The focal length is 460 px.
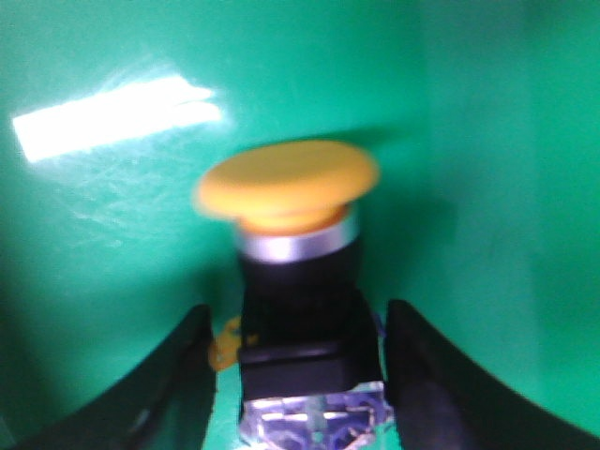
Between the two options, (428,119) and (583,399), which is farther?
(583,399)

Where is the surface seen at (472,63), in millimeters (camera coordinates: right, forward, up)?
(46, 121, 39)

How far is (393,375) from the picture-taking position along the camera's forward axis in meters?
0.080

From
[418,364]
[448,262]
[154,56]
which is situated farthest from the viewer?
[448,262]

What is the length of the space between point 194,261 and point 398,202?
60 mm

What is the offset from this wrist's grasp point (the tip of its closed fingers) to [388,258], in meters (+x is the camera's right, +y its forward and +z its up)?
(0.024, 0.017, 0.019)

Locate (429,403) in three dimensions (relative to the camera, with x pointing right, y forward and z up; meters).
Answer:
(0.020, 0.072, -0.029)

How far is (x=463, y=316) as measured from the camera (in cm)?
14.2

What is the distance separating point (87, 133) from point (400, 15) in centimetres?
8.4

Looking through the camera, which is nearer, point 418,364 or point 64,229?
point 418,364

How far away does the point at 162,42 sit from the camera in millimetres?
113

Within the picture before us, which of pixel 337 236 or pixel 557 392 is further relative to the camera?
pixel 557 392

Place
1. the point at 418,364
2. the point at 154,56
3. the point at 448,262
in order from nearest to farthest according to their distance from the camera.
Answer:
the point at 418,364
the point at 154,56
the point at 448,262

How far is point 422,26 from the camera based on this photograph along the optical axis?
11.7cm

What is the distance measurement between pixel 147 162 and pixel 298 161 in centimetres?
4.1

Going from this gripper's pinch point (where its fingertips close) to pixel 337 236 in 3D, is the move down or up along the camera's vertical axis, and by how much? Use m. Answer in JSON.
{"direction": "up", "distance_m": 0.027}

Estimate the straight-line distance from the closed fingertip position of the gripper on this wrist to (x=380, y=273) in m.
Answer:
0.032

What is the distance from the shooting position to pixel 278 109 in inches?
4.70

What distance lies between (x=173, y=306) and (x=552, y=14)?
0.422 feet

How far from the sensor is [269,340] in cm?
10.5

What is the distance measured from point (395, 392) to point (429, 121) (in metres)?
0.075

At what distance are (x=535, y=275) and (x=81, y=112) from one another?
0.135 meters

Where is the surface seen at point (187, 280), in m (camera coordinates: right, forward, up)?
(-0.031, 0.132, -0.019)

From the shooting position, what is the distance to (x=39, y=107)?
115 mm

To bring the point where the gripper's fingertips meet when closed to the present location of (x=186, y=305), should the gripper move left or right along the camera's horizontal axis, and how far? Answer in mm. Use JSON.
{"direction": "left", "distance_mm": 35}

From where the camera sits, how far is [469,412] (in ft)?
0.239

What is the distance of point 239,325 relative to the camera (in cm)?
10.0
